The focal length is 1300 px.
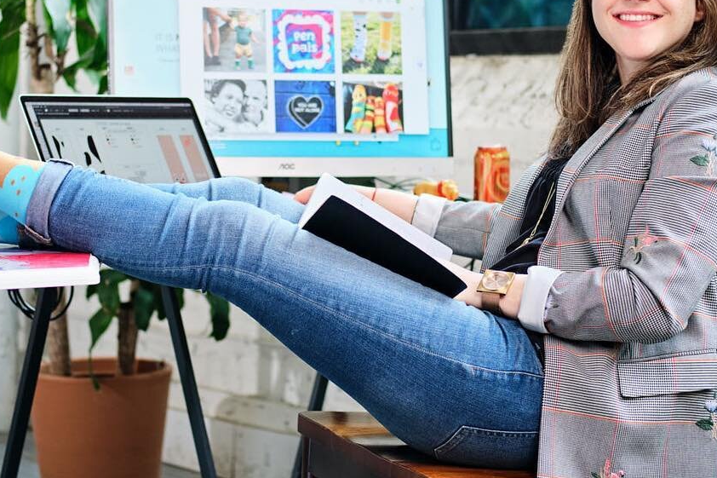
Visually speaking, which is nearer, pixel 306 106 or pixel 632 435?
pixel 632 435

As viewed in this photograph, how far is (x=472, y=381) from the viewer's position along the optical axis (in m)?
1.50

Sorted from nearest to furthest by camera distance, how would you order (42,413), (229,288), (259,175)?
1. (229,288)
2. (259,175)
3. (42,413)

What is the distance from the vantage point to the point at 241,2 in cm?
235

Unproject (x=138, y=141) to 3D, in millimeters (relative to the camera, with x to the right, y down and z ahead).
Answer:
(-343, -152, 2012)

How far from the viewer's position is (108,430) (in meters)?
2.95

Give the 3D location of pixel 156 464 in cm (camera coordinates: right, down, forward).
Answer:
(-47, 53, 305)

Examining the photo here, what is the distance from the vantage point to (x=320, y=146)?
2.38 m

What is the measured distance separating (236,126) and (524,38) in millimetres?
872

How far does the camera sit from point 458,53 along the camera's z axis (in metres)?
3.06

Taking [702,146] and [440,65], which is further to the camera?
[440,65]

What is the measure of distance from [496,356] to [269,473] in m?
1.85

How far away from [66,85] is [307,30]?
96 cm

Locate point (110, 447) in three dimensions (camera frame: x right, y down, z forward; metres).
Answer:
(-0.56, 0.47, 2.95)

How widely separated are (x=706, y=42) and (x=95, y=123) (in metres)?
0.91

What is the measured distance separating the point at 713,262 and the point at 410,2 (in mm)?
1088

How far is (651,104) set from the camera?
5.24 feet

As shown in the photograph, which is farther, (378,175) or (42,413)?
(42,413)

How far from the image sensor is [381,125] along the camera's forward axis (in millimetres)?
2404

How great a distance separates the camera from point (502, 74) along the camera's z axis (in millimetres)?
2917

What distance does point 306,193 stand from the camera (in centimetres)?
193

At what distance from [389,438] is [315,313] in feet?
0.93

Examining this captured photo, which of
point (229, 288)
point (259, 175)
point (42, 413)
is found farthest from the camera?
point (42, 413)
